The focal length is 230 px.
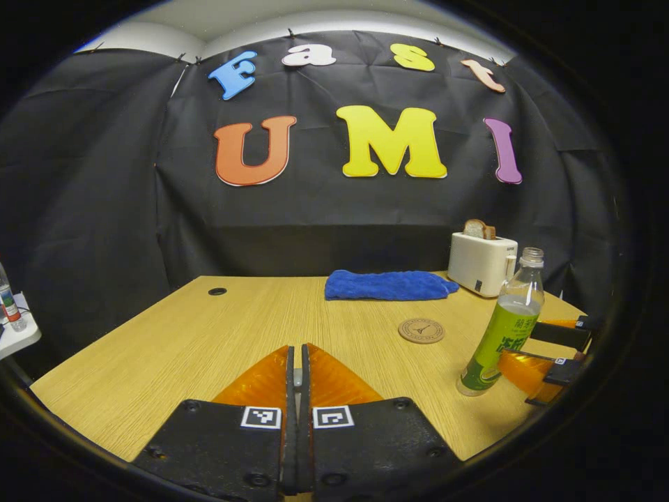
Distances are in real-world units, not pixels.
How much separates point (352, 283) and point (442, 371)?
367mm

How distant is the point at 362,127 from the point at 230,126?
474 mm

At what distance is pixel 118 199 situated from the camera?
47.3 centimetres

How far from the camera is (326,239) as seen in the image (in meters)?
0.676

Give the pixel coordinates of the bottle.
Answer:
(501, 330)

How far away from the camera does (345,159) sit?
637mm

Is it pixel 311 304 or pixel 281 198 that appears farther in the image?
pixel 281 198

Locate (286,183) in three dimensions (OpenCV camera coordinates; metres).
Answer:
(-0.143, -0.241, 0.657)

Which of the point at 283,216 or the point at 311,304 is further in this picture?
the point at 283,216

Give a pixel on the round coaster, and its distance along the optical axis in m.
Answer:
(421, 330), 0.356 m

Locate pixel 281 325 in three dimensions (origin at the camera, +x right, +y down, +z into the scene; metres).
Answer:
(-0.097, 0.164, 0.397)

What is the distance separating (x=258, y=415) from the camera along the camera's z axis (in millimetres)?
57

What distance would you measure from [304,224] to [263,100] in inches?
22.61

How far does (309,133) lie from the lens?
63.3cm

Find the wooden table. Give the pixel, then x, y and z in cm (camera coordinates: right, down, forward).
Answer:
(184,348), at (-24.1, 18.7, 27.2)

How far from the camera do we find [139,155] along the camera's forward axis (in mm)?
518

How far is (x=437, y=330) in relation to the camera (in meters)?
0.353

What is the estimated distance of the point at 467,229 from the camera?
21.91 inches

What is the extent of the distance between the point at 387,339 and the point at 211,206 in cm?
69.5

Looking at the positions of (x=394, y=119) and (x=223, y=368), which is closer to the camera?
(x=223, y=368)

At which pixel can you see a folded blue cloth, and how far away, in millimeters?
(387, 284), 558 millimeters
